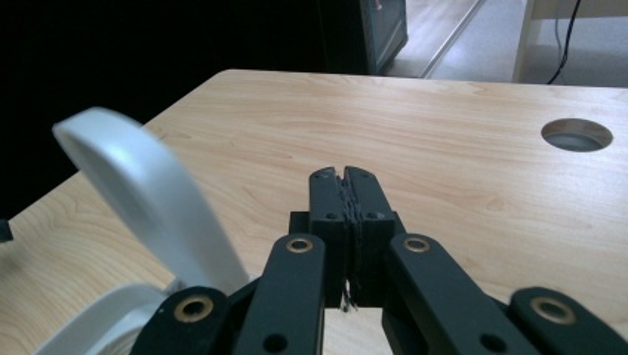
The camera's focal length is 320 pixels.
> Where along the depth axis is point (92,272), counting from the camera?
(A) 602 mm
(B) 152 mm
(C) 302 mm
C
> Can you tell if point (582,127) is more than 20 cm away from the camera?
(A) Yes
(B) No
A
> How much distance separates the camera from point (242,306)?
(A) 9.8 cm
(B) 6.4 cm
B
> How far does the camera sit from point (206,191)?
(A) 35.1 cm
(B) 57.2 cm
A
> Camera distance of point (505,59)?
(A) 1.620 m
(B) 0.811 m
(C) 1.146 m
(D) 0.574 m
A
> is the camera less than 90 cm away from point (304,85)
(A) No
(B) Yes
B
